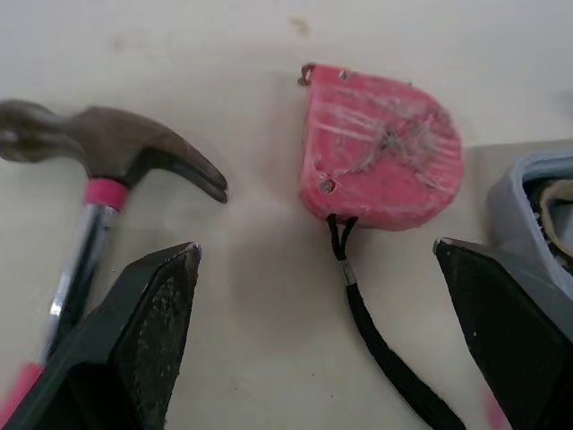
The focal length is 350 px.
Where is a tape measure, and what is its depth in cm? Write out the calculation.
Pixel: (380, 152)
Opposite edges: (302, 145), (461, 151)
Span in pixels = sqrt((461 - 302)^2 + (151 - 145)^2) = 159 px
True span: about 5.7 cm
Depth = focal length * true span / span in pixels = 350 * 5.7 / 159 = 12.5 cm
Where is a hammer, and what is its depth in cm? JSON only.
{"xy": [117, 152], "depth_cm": 10.6}
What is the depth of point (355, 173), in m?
0.117
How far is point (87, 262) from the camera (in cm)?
9.8
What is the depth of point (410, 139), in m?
0.124
